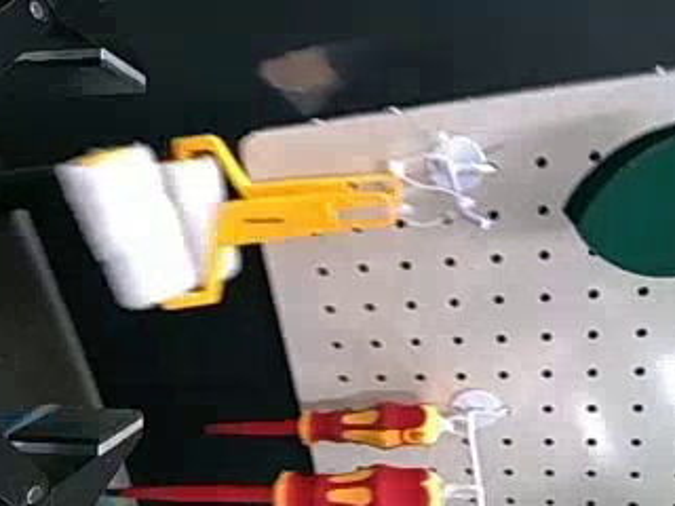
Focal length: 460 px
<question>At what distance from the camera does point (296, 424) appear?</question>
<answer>Around 34.7 cm.</answer>
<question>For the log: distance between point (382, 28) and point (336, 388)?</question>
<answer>Straight line: 26.1 cm.</answer>
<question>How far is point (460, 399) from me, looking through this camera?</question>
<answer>Close to 32.4 cm.</answer>
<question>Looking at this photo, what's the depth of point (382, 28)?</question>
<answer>30.4 cm or so.</answer>
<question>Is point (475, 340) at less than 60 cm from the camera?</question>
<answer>Yes.</answer>
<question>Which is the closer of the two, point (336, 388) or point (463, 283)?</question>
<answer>point (463, 283)</answer>
